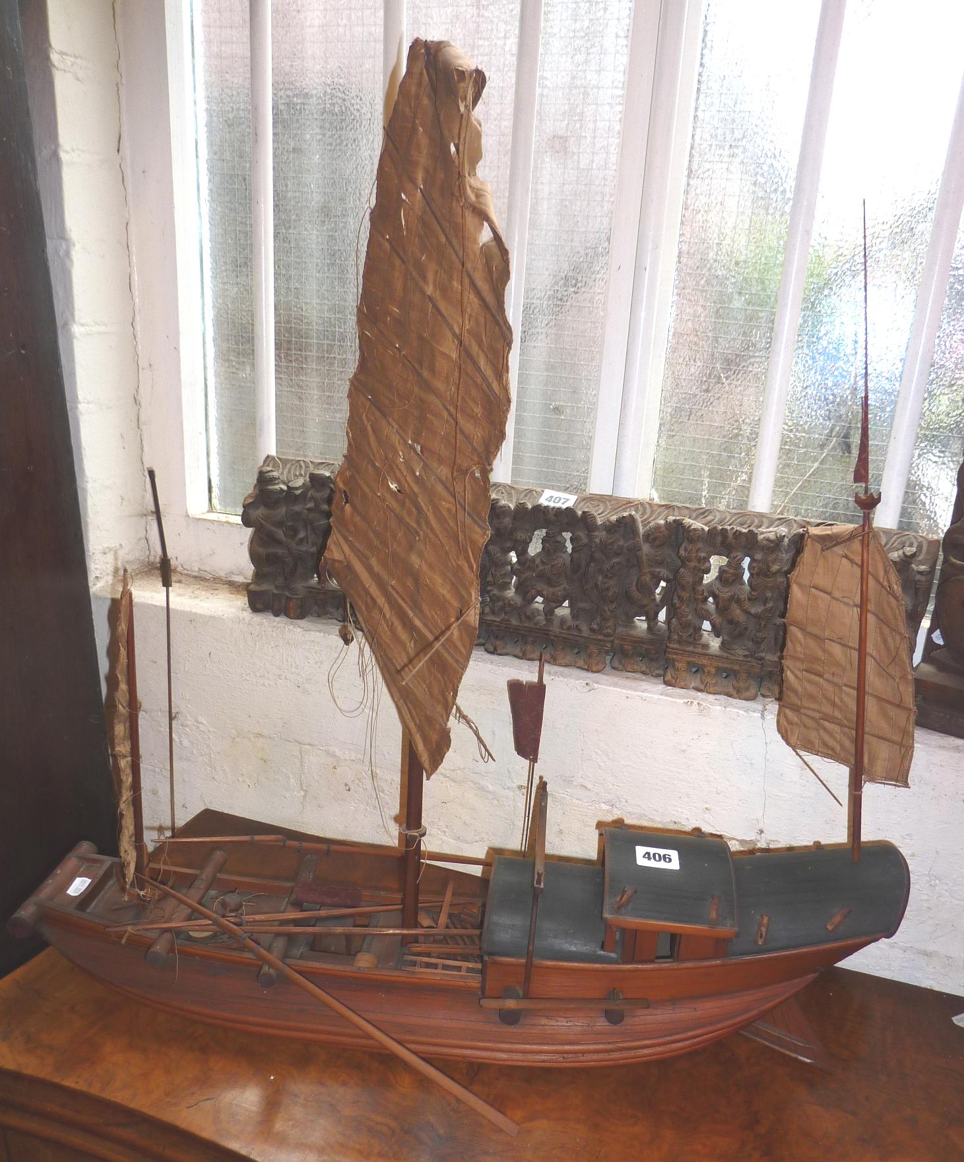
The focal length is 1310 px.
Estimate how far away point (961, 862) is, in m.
1.187
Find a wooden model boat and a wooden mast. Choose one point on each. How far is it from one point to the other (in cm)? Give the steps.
Wooden model boat: pixel (417, 627), depth ≈ 103.3 cm
Wooden mast: pixel (869, 509), depth ≈ 99.9 cm
Gap across the image ≈ 35.9 cm
Depth gap = 103.3 − 99.9 = 3.4 cm
Total distance = √(gap across the image² + depth gap²) = √(35.9² + 3.4²) = 36.1 cm
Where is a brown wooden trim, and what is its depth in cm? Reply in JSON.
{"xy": [590, 579], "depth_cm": 124.4}
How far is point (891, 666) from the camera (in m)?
1.061
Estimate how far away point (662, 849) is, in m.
1.067
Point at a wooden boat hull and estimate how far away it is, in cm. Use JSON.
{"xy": [423, 998], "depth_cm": 107.3}
